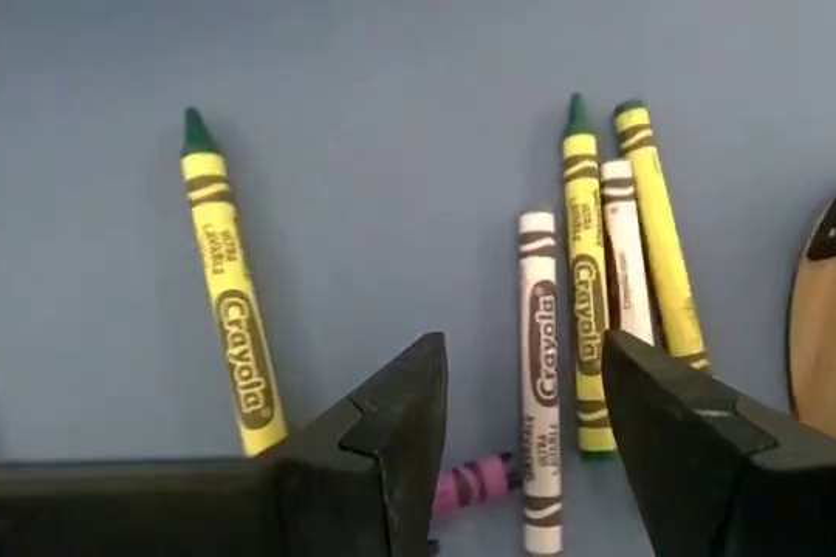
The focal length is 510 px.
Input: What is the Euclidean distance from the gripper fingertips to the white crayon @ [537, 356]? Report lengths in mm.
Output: 9 mm
